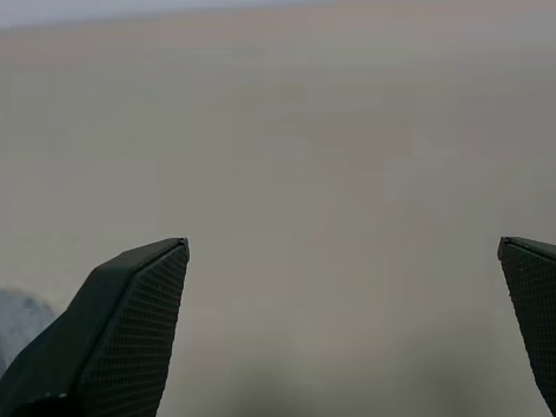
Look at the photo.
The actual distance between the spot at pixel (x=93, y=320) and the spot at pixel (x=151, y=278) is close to 0.016 meters.
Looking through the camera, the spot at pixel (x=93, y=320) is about 0.066 meters away.
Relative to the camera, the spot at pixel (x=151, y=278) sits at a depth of 0.081 meters.
